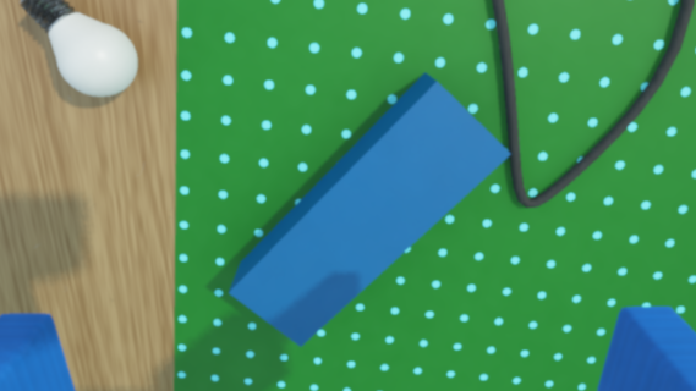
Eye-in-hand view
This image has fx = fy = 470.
* **L/R offset from the gripper to the bulb at <82, 44> (cm; use signs: + is left):** 8
* **claw tip to the block at <367, 210> distance (cm):** 7
* **fingertips to point <164, 119> (cm):** 12
